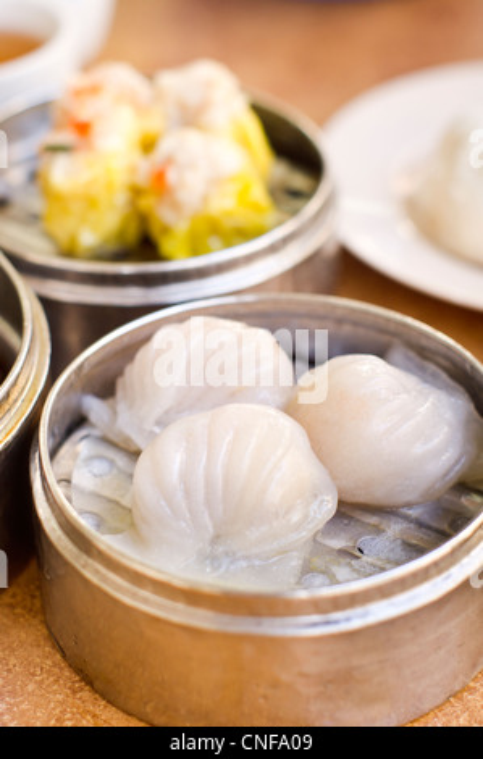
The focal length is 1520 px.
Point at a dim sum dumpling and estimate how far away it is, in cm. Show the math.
Location: (193, 378)
Endpoints: (86, 414), (280, 348)
Apparent span = sqrt((280 - 86)^2 + (414 - 348)^2) = 205 px
Actual span: about 5.9 cm
Depth = focal length * actual span / apparent span = 1520 * 5.9 / 205 = 43.7 cm
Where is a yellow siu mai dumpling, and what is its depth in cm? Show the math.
Location: (202, 196)
Endpoints: (142, 170), (273, 225)
Apparent span = sqrt((273 - 142)^2 + (225 - 170)^2) = 142 px
Actual span: about 4.8 cm
Depth = focal length * actual span / apparent span = 1520 * 4.8 / 142 = 51.4 cm
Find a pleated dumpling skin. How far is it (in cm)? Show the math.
Location: (231, 496)
Endpoints: (134, 499), (336, 493)
Apparent span = sqrt((336 - 134)^2 + (499 - 493)^2) = 202 px
Actual span: about 5.3 cm
Depth = focal length * actual span / apparent span = 1520 * 5.3 / 202 = 39.9 cm
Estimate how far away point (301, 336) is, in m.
0.468
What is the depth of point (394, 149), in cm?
64.1
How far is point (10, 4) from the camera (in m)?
0.673
